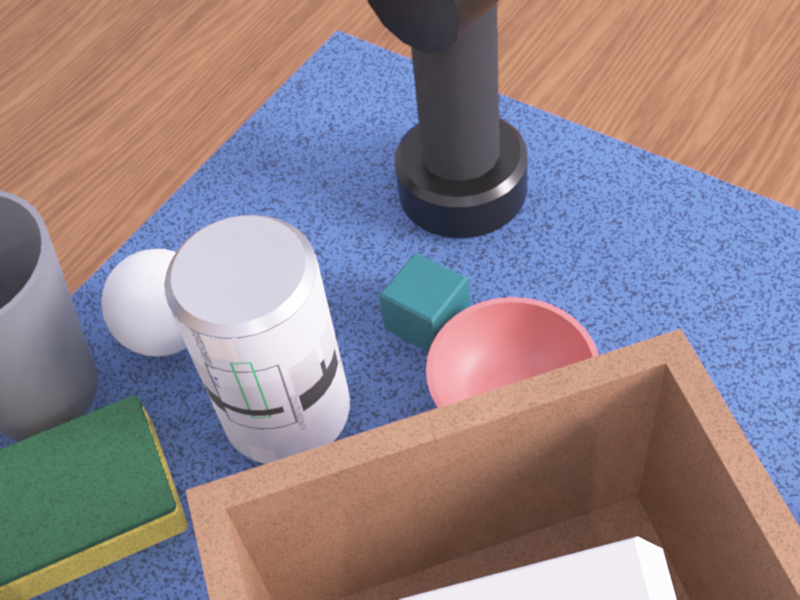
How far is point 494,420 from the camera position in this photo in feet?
1.31

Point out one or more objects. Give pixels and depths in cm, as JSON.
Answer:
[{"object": "cube", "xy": [423, 300], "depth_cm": 54.2}, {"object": "can", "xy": [260, 335], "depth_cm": 43.7}]

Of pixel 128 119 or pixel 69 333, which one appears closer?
pixel 69 333

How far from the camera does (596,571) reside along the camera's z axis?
32.4 centimetres

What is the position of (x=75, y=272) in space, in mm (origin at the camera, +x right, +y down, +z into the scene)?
(-453, -38, 1482)

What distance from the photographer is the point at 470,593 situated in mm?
340

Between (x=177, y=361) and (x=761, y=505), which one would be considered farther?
(x=177, y=361)

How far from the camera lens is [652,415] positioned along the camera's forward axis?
1.441ft

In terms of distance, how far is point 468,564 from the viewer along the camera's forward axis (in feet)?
1.60

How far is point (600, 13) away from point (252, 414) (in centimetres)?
138.1

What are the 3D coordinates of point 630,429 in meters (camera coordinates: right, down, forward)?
(0.096, 0.054, 0.443)

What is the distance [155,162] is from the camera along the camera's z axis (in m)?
1.60

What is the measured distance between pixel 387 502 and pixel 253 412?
0.09m

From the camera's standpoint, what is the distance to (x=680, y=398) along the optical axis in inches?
15.90

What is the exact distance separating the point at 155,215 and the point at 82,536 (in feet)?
0.72

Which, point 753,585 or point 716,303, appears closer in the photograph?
point 753,585

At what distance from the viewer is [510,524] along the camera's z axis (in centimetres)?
48.0

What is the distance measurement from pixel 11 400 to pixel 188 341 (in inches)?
4.53
